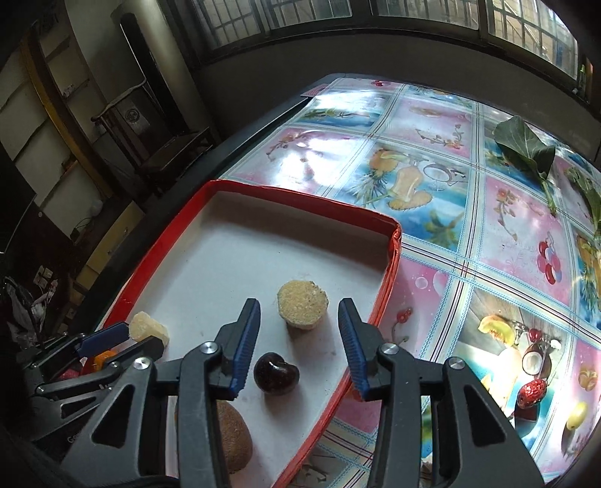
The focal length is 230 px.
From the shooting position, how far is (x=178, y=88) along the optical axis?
1218mm

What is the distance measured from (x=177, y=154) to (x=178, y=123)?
507mm

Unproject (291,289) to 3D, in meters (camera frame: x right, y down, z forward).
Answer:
(-0.004, 0.027, 0.144)

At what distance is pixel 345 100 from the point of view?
34.2cm

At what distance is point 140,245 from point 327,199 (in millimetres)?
236

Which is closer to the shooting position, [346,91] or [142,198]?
[346,91]

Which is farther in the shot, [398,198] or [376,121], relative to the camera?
[376,121]

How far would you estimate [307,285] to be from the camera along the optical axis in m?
0.15

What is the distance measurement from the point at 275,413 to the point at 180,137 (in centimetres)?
161.5

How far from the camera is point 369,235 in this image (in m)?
0.17

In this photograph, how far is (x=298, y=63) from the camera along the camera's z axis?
102.2 centimetres

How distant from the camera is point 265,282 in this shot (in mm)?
179

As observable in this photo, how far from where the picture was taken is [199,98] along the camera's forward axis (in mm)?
1417

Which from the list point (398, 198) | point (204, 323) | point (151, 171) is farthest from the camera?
point (151, 171)

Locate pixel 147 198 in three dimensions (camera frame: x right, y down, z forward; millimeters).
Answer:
(-1112, -359, 1412)

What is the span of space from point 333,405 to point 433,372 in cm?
5.6

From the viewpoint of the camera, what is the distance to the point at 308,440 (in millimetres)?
92

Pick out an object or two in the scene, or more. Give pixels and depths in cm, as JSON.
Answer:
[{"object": "dark cherry", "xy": [276, 372], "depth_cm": 11.8}, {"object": "bench", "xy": [168, 160], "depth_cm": 107.5}]
